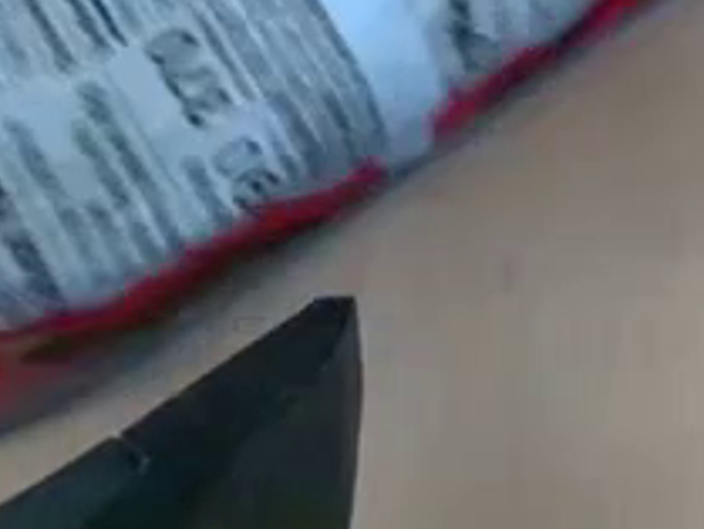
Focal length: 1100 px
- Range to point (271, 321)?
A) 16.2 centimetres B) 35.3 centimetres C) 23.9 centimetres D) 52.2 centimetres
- A)
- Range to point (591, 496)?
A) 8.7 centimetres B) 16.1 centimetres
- B)
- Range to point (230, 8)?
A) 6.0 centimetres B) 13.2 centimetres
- B)
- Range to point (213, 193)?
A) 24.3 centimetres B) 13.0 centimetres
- B)
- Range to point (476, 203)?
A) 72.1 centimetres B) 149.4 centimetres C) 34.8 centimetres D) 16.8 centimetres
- D)
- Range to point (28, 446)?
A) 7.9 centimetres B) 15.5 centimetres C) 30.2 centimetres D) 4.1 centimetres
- B)
